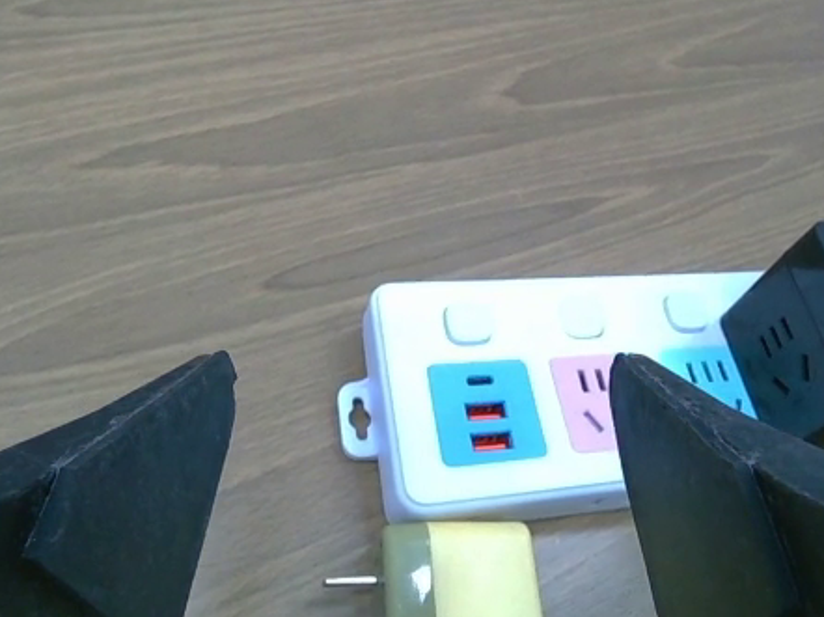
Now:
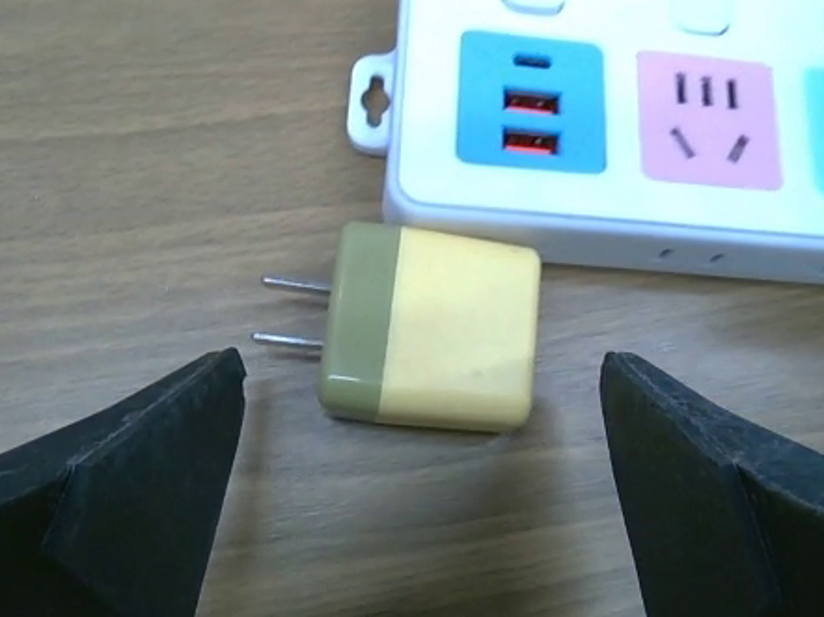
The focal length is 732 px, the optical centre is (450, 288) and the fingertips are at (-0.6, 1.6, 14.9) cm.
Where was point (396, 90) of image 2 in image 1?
[385, 418]
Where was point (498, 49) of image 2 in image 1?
[455, 375]
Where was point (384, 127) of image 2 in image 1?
[371, 440]
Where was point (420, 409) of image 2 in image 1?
out of view
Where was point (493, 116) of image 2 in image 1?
[462, 427]
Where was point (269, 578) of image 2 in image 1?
out of view
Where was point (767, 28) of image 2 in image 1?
[628, 326]
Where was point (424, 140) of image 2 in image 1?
[417, 456]
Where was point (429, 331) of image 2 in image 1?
[465, 602]
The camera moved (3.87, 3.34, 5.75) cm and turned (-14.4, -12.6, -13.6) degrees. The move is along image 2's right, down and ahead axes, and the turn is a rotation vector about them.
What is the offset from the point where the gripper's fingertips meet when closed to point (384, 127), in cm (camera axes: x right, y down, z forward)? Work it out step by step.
Same point in image 1: (371, 440)
Lens distortion: small
Corrected for the turn = (371, 440) rotated by (14.4, 12.6, 13.6) degrees = (521, 251)
Disparity in x = 521 − 384 = 137 px
Pixels from centre = 521 − 450 = 71 px
Depth = (focal length × move right − pixels from centre × move ahead) / disparity = (732 × 3.87 − 71 × 5.75) / 137 = (2832.84 − 408.25) / 137 = 2424.59 / 137 = 17.7 cm
Right of the camera = (x − centre x) × depth / focal length = (384 − 450) × 17.7 / 732 = -1.6 cm
Down from the camera = (y − centre y) × depth / focal length = (127 − 288) × 17.7 / 732 = -3.9 cm
From the fingertips = (right, down, depth) − fingertips = (-1.6, -3.9, 17.7) − (-0.6, 1.6, 14.9) = (-1.0, -5.5, 2.8) cm
Between the fingers? no
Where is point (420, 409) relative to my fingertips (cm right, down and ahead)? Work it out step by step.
Same point in image 1: out of view, so can't triangulate
Estimated depth ≈ 15.1 cm
Right of the camera = (x − centre x) × depth / focal length = (420 − 450) × 15.1 / 732 = -0.6 cm
Down from the camera = (y − centre y) × depth / focal length = (409 − 288) × 15.1 / 732 = 2.5 cm
From the fingertips = (right, down, depth) − fingertips = (-0.6, 2.5, 15.1) − (-0.6, 1.6, 14.9) = (0.0, 0.9, 0.2) cm
Between the fingers? yes
